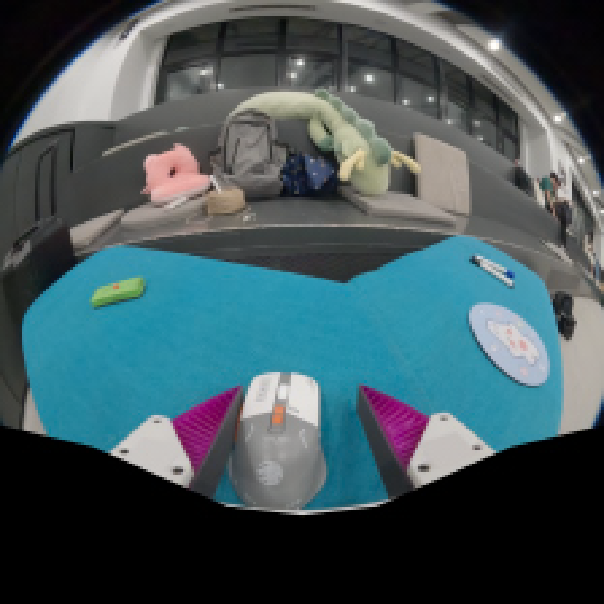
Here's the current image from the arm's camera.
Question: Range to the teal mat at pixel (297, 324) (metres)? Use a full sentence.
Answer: Relative to the camera, the teal mat at pixel (297, 324) sits at a depth of 0.289 m.

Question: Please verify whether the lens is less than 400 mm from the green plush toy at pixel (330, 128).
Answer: No

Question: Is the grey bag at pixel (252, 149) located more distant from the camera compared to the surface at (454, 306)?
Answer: Yes

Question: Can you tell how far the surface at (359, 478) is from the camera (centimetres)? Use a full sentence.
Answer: From the lens, the surface at (359, 478) is about 13.8 cm away.

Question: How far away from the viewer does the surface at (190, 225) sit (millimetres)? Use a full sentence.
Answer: In camera coordinates, the surface at (190, 225) has a depth of 655 mm.

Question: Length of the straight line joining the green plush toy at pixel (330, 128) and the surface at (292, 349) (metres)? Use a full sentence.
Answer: A string stretched from the green plush toy at pixel (330, 128) to the surface at (292, 349) would measure 1.066 m.

